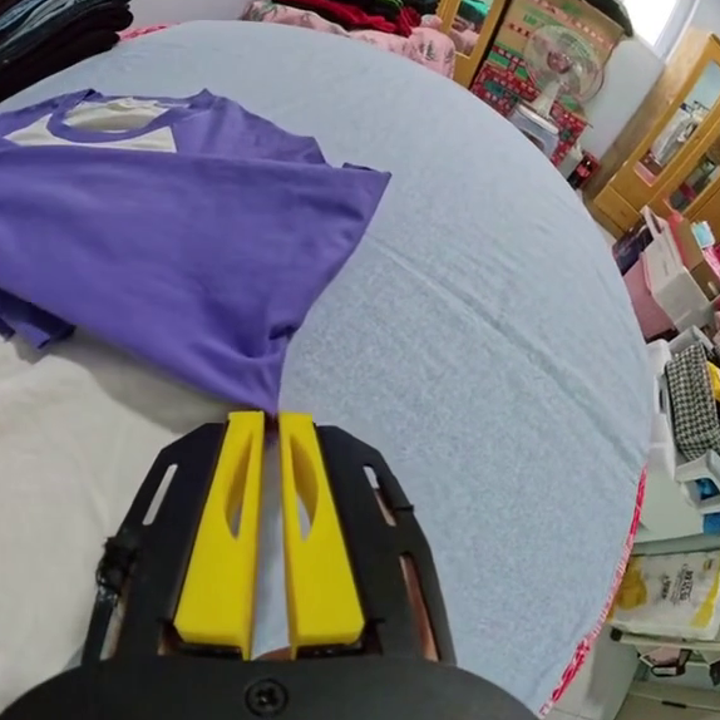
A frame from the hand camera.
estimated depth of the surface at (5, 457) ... 13.0 cm
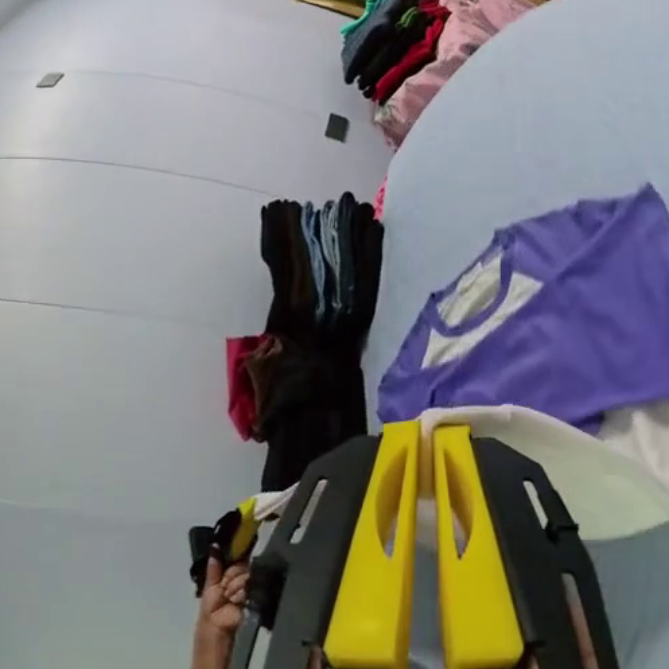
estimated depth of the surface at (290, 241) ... 122.6 cm
